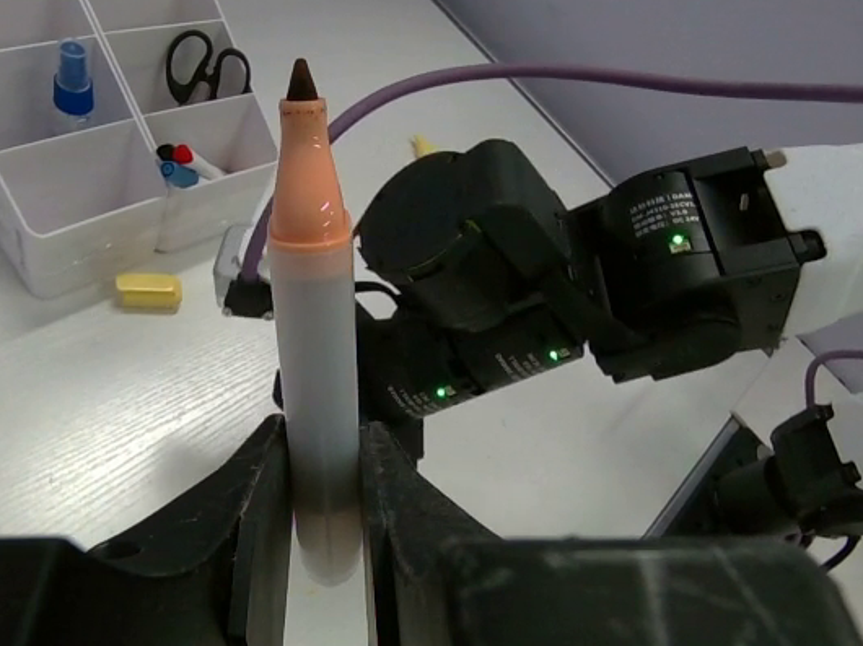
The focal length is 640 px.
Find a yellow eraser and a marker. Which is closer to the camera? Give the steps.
Yellow eraser: at (144, 292), depth: about 42.8 cm
Marker: at (310, 226), depth: about 9.6 cm
Depths: 9.6 < 42.8
Closer: marker
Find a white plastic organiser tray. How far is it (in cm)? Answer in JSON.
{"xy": [78, 205], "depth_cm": 42.2}
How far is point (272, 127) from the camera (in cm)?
57.2
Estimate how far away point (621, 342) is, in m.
0.261
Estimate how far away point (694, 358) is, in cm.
25.6
